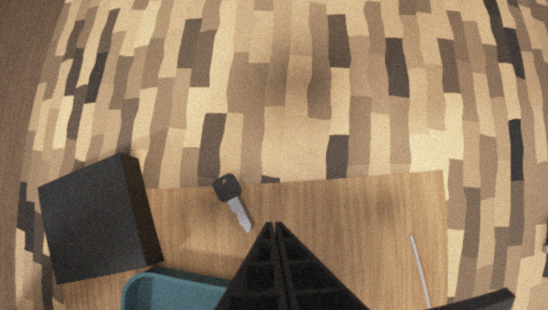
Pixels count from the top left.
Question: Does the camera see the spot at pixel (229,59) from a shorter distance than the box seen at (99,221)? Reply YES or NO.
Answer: NO

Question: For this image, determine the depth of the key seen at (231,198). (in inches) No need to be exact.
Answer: 9

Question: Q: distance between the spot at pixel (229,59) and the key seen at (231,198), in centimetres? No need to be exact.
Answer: 12

